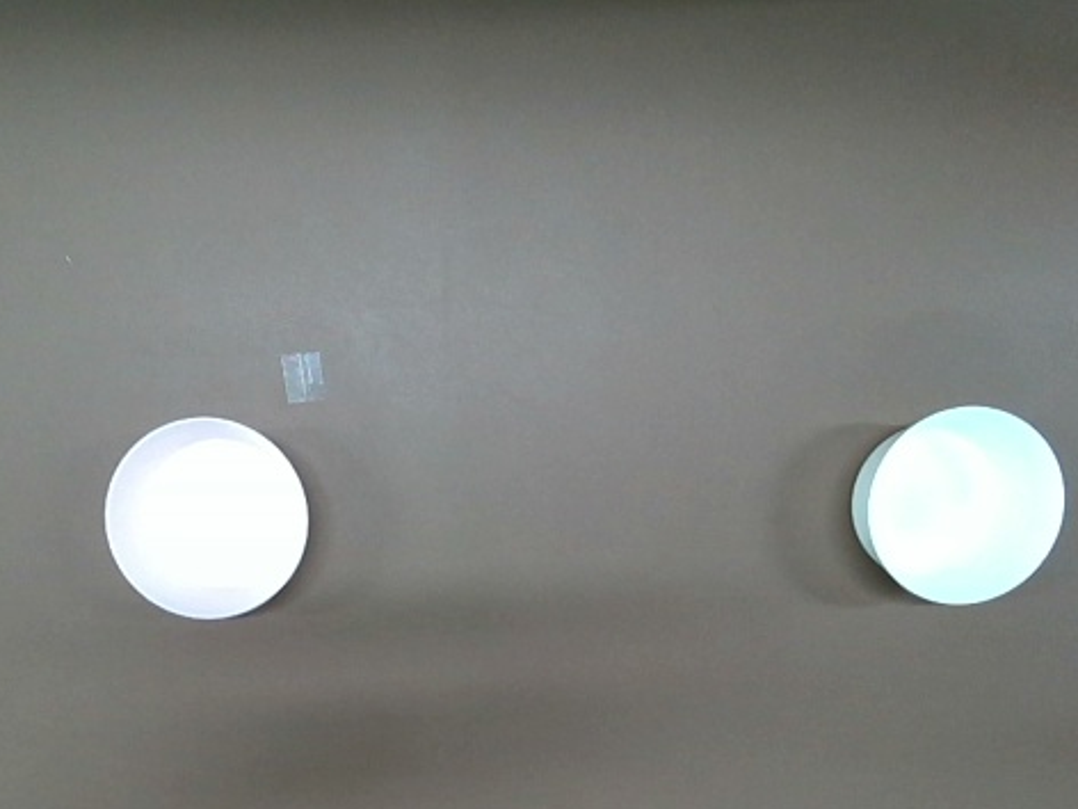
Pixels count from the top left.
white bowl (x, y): (960, 503)
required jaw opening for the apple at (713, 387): not visible
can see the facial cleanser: no
